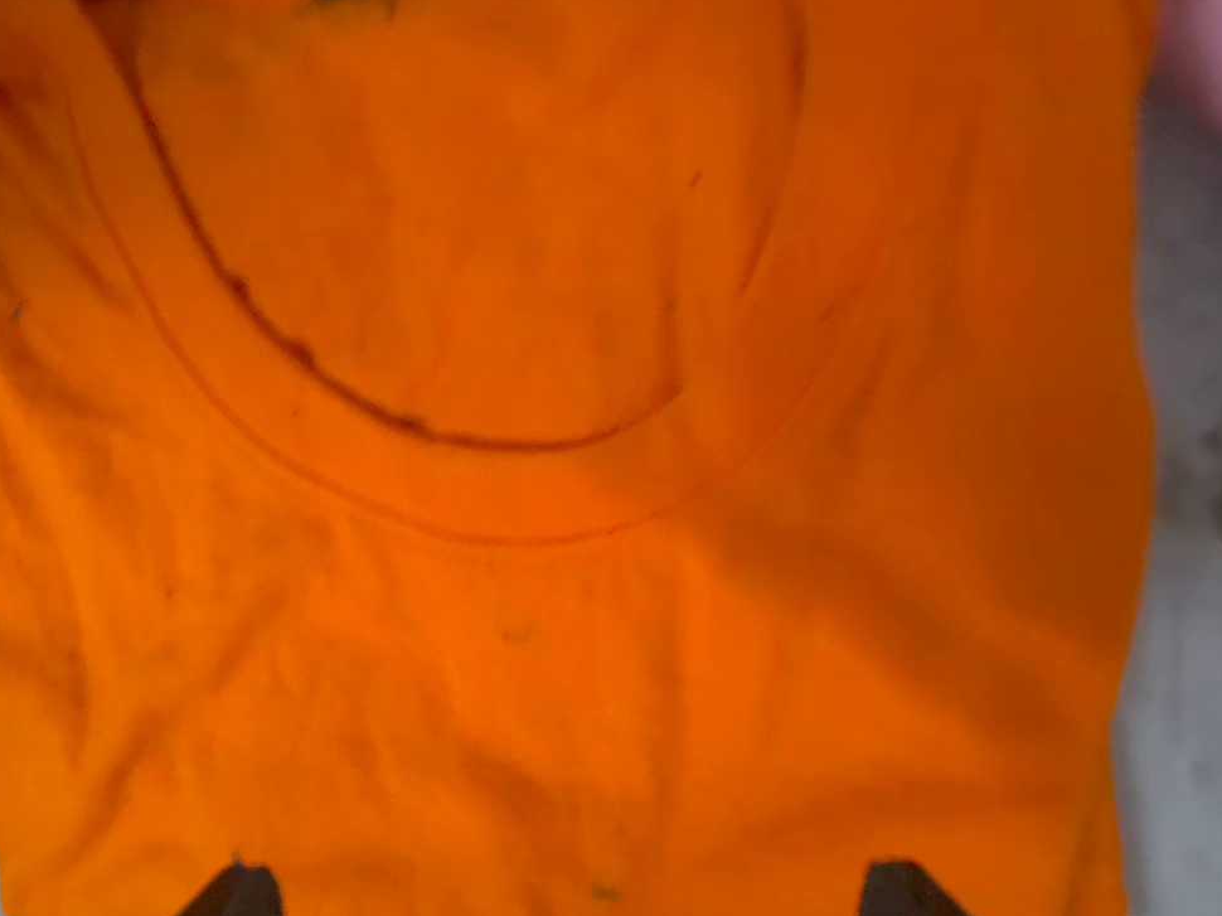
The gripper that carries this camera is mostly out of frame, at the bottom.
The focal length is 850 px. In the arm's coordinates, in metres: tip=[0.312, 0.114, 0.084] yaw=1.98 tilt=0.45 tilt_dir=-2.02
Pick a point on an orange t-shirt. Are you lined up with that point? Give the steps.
Orange t-shirt: pixel (504, 347)
Going straight down, the gripper lands at: (669, 705)
Error right in the image: about -0.031 m
Error up in the image: about 0.055 m
Image right, in the arm's axes = (cos(yaw), sin(yaw)) = (cos(1.98), sin(1.98)) = (-0.398, 0.917)
Image up, in the arm's axes = (-sin(yaw), cos(yaw)) = (-0.917, -0.398)
Move = error right * image right + error up * image up = -0.031 * (-0.398, 0.917) + 0.055 * (-0.917, -0.398) = (-0.038, -0.050) m
Goal = tip + move = (0.312, 0.114) + (-0.038, -0.050) = (0.274, 0.064) m
Length of the move = sqrt((-0.038)^2 + (-0.050)^2) = 0.063 m
Lined up (within 0.02 m)? 0.063 >= 0.02, so no
